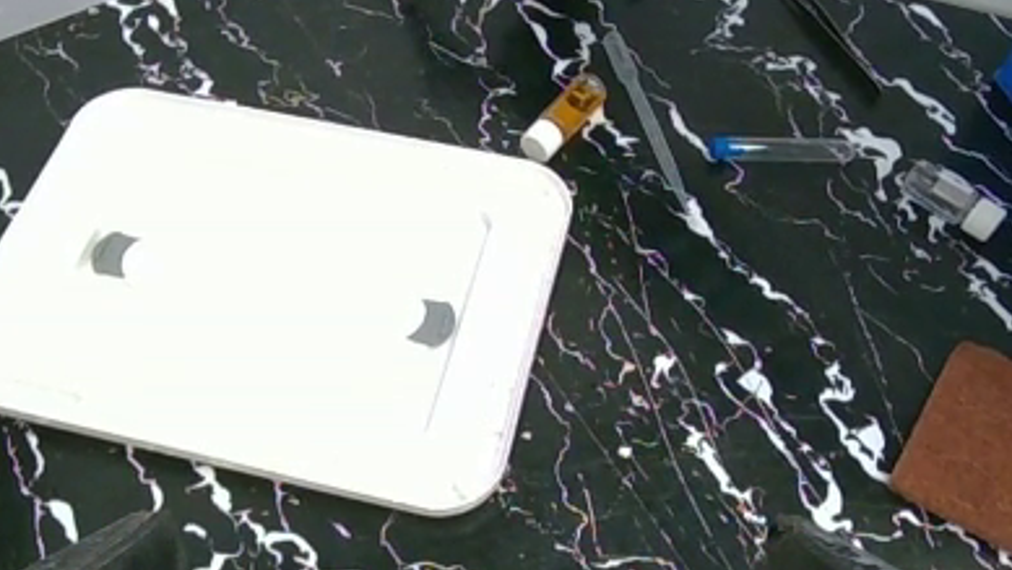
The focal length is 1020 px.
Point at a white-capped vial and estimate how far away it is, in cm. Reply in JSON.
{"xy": [930, 188], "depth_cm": 57.8}
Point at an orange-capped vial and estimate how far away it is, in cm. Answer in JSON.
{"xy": [576, 105], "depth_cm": 60.8}
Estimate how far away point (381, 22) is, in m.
0.65
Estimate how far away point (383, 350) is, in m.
0.53
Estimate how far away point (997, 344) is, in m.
0.53
